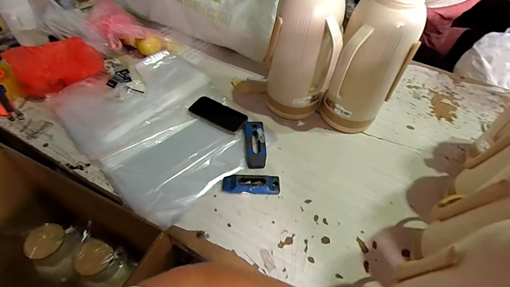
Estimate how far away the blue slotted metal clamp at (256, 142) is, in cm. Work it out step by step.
Edges: (253, 121), (256, 169)
Physical span ≈ 12.4 cm
Apparent span = √((256 − 253)² + (169 − 121)²) = 48 px
Focal length ≈ 280 px
Depth = focal length × physical span / apparent span = 280 × 12.4 / 48 = 72.3 cm
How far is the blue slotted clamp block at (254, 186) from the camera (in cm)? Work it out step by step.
Edges: (221, 184), (280, 185)
Physical span ≈ 13.8 cm
Apparent span = √((280 − 221)² + (185 − 184)²) = 59 px
Depth = focal length × physical span / apparent span = 280 × 13.8 / 59 = 65.5 cm
